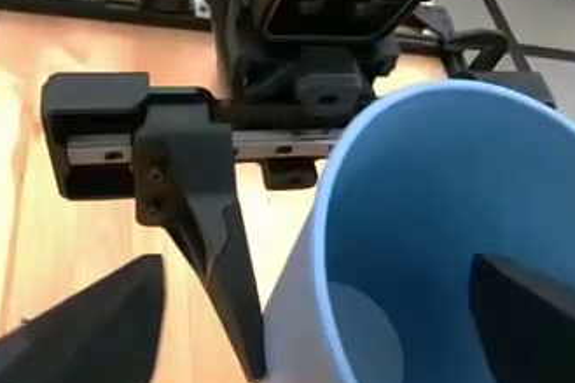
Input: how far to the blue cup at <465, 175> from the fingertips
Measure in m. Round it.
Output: Distance is 0.05 metres.
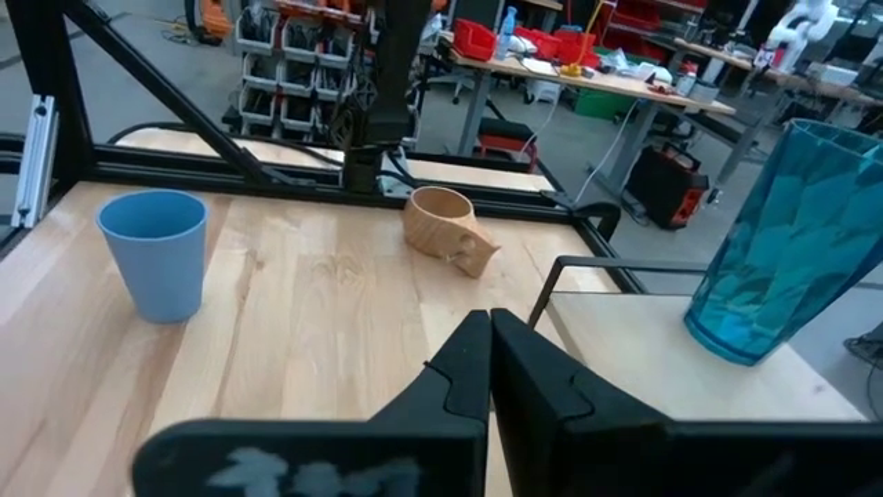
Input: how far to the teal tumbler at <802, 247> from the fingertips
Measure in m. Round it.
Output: Distance is 0.27 metres.
